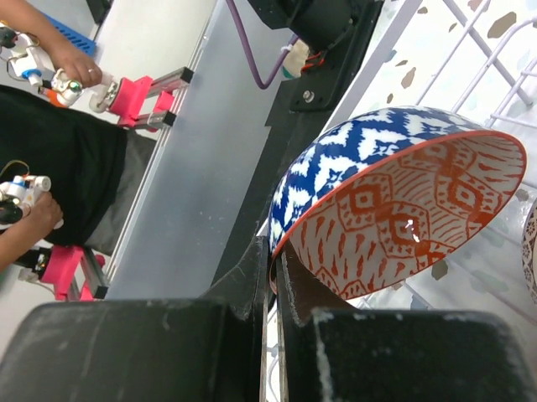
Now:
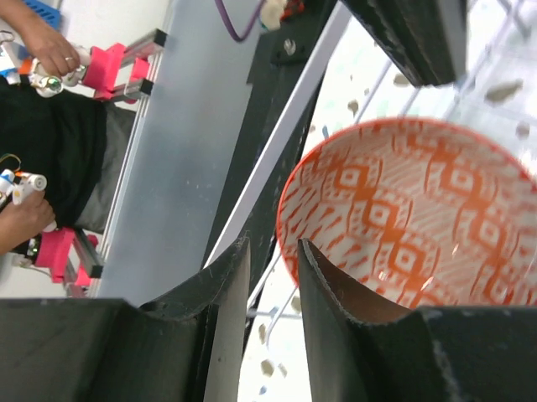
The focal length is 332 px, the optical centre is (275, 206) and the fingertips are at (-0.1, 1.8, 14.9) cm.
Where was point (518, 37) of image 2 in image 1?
[522, 105]
